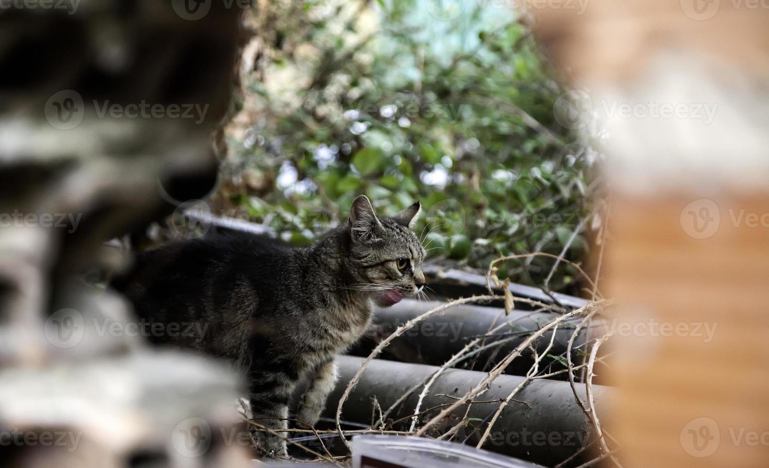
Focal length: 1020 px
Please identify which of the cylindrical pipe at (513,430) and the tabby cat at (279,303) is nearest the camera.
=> The cylindrical pipe
